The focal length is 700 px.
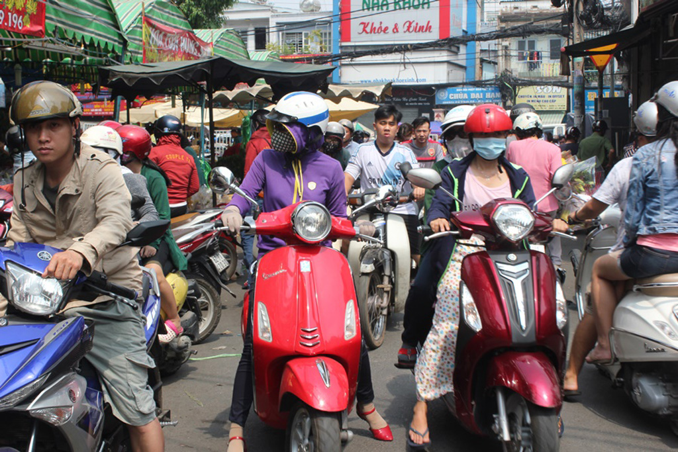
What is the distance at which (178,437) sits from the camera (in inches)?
160

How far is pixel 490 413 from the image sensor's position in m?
3.37

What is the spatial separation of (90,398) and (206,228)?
337 cm

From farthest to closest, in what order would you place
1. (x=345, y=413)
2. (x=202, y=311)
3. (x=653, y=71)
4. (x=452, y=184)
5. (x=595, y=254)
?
(x=653, y=71) → (x=202, y=311) → (x=595, y=254) → (x=452, y=184) → (x=345, y=413)

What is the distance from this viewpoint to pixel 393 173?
6.52m

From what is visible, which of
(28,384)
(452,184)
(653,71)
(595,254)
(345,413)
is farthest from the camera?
(653,71)

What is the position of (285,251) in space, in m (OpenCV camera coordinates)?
(-0.26, 0.12, 3.39)

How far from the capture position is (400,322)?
6727 millimetres

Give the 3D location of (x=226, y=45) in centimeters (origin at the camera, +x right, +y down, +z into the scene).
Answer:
(-226, -363, 1414)

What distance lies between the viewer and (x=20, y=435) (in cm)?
234

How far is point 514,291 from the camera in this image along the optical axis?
320 cm

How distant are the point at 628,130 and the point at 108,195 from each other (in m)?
15.1

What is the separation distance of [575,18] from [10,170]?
13.3 metres

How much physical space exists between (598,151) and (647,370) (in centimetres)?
1024

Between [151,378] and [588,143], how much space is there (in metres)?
11.8

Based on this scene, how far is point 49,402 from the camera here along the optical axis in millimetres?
2305

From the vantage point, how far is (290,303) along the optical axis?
128 inches

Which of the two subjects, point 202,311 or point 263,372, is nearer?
point 263,372

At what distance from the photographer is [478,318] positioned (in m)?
3.25

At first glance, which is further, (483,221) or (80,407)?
(483,221)

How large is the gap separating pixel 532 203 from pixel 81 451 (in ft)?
8.44

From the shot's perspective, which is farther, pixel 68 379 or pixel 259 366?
pixel 259 366

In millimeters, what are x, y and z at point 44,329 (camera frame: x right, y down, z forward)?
(-1015, 356, 2420)
